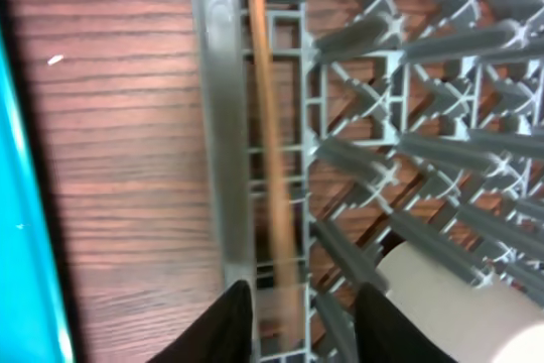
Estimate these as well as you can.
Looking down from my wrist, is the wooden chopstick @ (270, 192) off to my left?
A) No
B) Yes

B

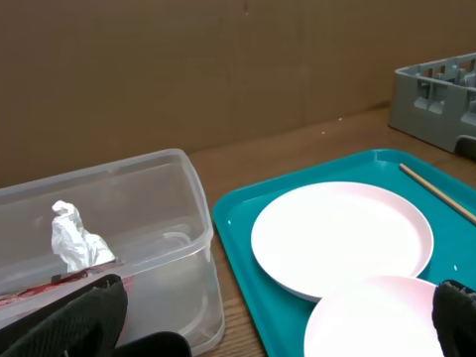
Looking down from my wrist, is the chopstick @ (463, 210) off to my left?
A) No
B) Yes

A

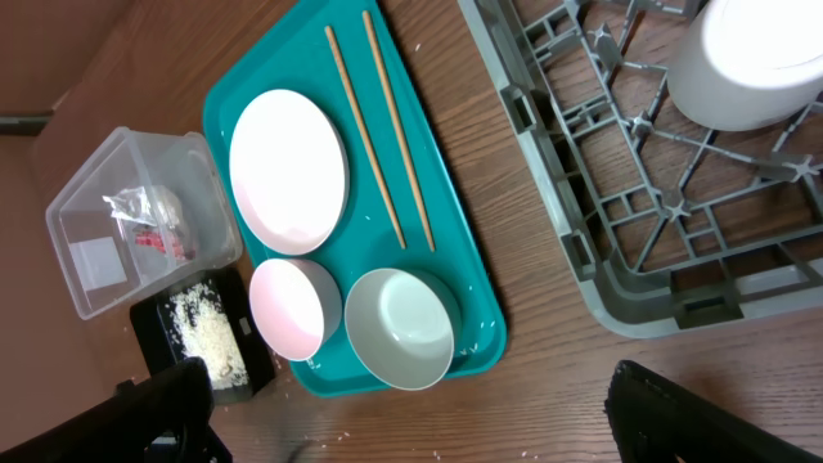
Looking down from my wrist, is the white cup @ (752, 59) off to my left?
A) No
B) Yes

A

